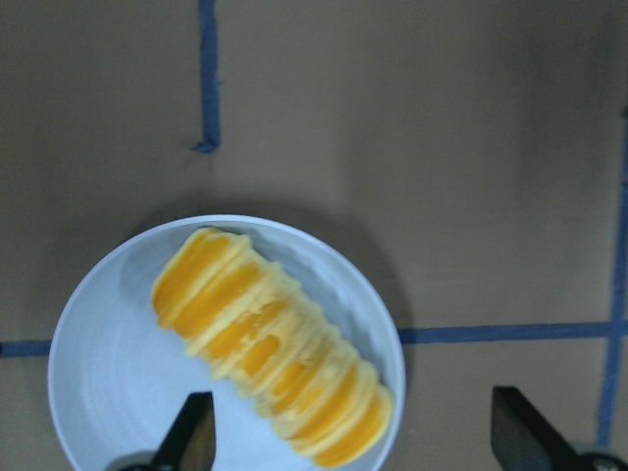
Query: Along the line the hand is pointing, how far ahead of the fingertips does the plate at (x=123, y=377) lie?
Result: About 4.3 in, forward only.
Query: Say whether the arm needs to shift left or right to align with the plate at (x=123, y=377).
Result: It's left for the plate at (x=123, y=377).
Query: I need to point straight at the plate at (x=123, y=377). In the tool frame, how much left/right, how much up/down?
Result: Go 5.1 in left and 1.4 in down.
